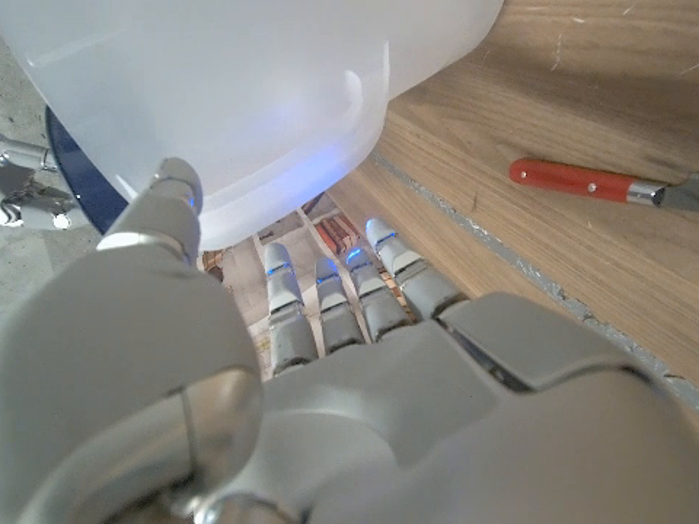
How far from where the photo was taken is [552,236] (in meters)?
0.281

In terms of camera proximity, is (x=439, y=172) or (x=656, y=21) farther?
(x=439, y=172)

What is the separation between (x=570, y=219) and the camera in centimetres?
25.8

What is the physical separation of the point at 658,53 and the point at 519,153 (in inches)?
4.11

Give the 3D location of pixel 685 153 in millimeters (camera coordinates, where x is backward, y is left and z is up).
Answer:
(-180, -175, 52)

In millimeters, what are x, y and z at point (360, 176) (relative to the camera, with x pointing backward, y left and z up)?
(-626, -20, 148)

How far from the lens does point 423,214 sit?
0.467 m

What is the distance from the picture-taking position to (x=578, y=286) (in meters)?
0.278

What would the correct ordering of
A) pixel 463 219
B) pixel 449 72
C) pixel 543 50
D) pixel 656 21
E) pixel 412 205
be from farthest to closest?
pixel 412 205 → pixel 463 219 → pixel 449 72 → pixel 543 50 → pixel 656 21

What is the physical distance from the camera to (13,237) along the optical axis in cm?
81.3

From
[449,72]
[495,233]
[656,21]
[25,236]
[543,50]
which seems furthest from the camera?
[25,236]

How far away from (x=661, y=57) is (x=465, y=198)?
19.8 centimetres

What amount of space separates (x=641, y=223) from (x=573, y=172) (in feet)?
0.160

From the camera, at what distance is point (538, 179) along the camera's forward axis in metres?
0.252

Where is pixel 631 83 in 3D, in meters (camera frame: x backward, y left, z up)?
(-0.186, -0.153, 0.089)

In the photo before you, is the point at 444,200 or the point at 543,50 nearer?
the point at 543,50

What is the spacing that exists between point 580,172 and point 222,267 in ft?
2.667

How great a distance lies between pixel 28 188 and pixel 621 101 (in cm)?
51.5

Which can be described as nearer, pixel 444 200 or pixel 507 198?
pixel 507 198

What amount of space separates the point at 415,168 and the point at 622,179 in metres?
0.246

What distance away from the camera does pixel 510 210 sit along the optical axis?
1.016 ft

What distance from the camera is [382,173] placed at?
0.534 m

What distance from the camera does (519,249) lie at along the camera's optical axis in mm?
323
